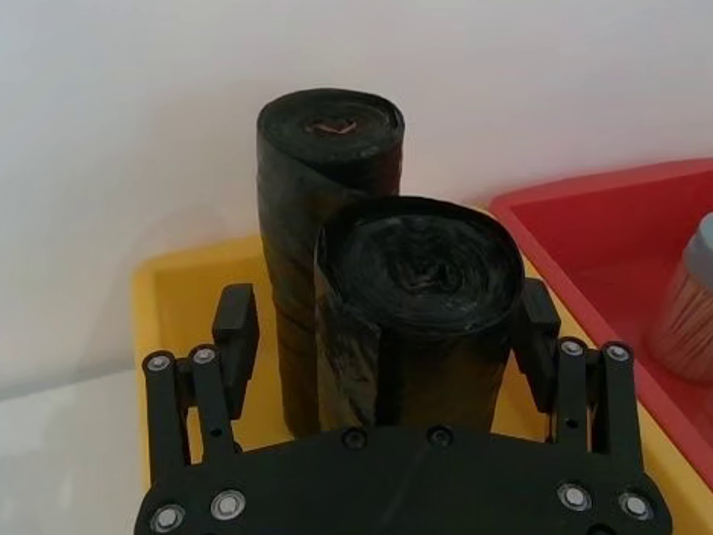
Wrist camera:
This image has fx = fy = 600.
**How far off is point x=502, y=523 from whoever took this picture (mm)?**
99 mm.

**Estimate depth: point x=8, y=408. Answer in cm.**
29.8 cm.

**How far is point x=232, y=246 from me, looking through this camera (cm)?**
28.4 cm.

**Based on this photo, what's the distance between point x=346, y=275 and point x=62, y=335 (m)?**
0.210 m.

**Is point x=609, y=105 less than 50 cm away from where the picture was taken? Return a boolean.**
True

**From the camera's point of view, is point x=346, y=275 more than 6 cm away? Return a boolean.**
True

